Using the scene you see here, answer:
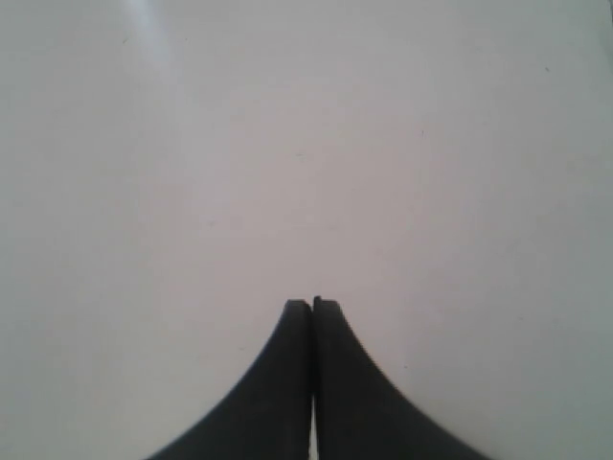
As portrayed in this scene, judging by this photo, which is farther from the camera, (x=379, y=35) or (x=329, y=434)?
(x=379, y=35)

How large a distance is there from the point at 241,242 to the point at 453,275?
118 millimetres

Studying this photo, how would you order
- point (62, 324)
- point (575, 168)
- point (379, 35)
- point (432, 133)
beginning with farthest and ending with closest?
point (379, 35) > point (432, 133) > point (575, 168) > point (62, 324)

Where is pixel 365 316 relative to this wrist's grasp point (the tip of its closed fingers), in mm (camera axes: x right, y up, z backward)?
(29, -23, -118)

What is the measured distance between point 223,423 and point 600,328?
22.0 centimetres

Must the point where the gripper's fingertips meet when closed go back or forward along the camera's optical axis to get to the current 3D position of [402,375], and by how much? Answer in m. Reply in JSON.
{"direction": "forward", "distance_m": 0.099}

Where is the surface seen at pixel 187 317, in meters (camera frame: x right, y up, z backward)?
(-0.061, -0.057, -0.246)

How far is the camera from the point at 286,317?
0.104 m

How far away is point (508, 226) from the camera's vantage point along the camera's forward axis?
0.267m

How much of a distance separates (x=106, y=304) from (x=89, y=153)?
0.424ft

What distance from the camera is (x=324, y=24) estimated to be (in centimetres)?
42.8

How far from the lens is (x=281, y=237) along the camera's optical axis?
0.274 meters

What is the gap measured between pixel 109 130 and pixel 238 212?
0.441ft

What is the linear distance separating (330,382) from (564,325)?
0.192 meters

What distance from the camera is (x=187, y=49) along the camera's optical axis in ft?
1.377

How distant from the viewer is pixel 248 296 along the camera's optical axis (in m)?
0.251

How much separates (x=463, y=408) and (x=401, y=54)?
280mm

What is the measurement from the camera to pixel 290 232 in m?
0.276

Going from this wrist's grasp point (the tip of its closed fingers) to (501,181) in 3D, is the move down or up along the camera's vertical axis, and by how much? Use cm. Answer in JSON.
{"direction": "up", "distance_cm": 4.8}

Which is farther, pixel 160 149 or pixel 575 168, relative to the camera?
pixel 160 149

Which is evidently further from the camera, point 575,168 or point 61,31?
point 61,31

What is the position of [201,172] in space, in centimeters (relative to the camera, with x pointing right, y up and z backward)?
(-6.9, 2.4, -31.3)

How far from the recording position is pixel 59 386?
0.229 m

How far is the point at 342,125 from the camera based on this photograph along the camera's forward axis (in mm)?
335

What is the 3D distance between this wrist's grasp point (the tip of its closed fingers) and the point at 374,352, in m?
0.117

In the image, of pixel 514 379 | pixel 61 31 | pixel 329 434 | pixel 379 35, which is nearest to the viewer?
pixel 329 434

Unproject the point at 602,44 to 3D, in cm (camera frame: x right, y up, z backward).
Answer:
(23.5, 12.9, -37.5)
